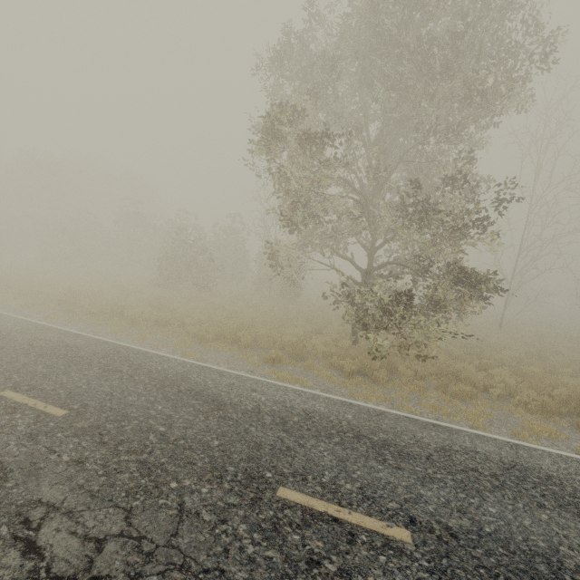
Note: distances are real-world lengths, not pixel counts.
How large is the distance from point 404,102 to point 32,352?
14.2 meters

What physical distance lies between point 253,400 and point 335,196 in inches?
272

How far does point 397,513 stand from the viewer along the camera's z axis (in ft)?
13.0

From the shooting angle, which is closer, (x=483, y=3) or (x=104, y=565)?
(x=104, y=565)

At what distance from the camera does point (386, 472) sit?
476 cm

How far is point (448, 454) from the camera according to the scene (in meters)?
5.52

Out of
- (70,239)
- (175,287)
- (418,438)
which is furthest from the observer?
(70,239)

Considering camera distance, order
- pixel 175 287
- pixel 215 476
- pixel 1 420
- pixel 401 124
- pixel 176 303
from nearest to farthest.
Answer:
pixel 215 476 → pixel 1 420 → pixel 401 124 → pixel 176 303 → pixel 175 287

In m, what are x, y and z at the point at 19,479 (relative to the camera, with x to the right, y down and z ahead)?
(-3.53, 2.47, 3.78)

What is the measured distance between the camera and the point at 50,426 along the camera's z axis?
4855 millimetres

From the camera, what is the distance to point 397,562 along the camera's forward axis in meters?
3.30

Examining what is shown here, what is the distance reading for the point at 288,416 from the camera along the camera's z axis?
6.14 metres

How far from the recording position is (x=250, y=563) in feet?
10.2

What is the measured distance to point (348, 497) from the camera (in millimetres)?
4148

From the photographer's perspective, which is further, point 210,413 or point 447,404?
point 447,404

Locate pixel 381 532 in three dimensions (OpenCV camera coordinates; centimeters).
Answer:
(115, 305, 365)

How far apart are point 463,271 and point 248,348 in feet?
24.8

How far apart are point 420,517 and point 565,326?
112 ft

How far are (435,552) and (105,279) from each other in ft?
80.1

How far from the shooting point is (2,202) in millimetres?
32500

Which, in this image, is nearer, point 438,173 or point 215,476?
point 215,476

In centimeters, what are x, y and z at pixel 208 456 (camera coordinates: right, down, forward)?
(-129, 265, 461)
